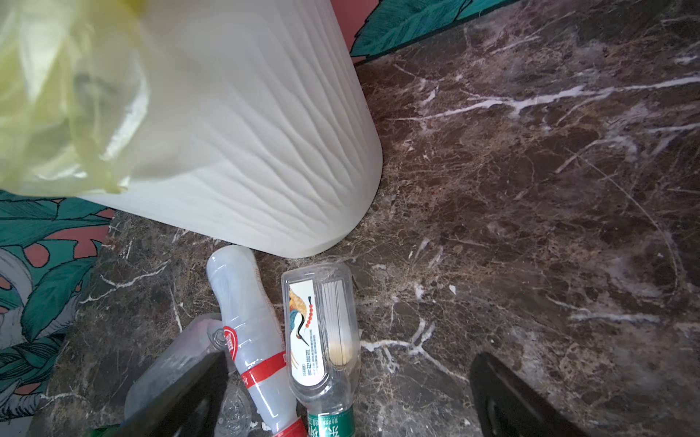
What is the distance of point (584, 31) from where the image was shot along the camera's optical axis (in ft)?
0.83

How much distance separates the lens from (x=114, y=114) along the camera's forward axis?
0.09 m

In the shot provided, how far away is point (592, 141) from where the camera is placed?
0.715 feet

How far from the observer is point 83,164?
0.319 ft

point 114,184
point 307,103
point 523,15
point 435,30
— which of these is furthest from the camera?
point 435,30

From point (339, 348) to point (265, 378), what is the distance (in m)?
0.09

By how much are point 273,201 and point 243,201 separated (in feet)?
0.07

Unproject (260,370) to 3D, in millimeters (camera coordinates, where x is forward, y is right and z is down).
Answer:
(235, -83, 131)

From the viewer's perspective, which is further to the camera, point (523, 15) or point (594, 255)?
point (523, 15)

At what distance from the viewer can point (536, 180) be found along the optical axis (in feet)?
0.74

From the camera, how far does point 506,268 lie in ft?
0.70

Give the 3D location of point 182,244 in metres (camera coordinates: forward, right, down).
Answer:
(0.427, -0.286, 0.032)

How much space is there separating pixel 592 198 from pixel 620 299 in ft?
0.25

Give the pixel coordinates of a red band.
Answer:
[264, 369]

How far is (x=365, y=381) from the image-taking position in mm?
233

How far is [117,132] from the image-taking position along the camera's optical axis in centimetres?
9.2

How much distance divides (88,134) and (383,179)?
0.25 m

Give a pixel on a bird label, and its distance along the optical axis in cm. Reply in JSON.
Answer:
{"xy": [306, 339], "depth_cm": 20.5}

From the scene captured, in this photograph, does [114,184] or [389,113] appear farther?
[389,113]
